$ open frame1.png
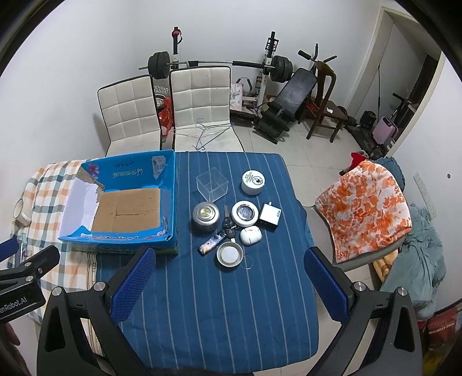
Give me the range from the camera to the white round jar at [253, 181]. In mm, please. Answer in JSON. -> {"estimate_mm": 521}
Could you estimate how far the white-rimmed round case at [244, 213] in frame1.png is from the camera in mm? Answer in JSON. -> {"estimate_mm": 475}
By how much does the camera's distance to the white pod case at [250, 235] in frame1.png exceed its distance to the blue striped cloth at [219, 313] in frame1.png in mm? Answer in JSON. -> {"estimate_mm": 94}
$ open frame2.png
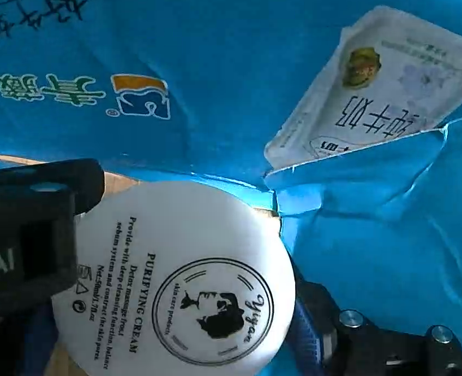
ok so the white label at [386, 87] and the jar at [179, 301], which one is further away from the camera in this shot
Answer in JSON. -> {"estimate": "jar"}
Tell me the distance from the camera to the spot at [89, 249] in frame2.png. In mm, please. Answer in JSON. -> {"estimate_mm": 101}
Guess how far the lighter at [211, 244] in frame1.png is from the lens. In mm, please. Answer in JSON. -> {"estimate_mm": 439}
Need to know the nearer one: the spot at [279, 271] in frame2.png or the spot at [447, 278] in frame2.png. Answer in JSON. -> {"estimate": "spot at [447, 278] in frame2.png"}
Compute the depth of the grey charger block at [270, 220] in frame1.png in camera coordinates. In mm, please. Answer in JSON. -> {"estimate_mm": 467}
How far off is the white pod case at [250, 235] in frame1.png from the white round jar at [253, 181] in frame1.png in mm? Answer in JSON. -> {"estimate_mm": 161}
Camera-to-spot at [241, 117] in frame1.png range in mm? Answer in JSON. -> {"estimate_mm": 1864}
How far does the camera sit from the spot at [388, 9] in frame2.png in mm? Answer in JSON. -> {"estimate_mm": 49}
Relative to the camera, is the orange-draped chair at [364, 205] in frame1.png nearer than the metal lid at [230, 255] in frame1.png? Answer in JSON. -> {"estimate": false}
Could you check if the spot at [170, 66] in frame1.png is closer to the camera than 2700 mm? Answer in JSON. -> {"estimate": true}
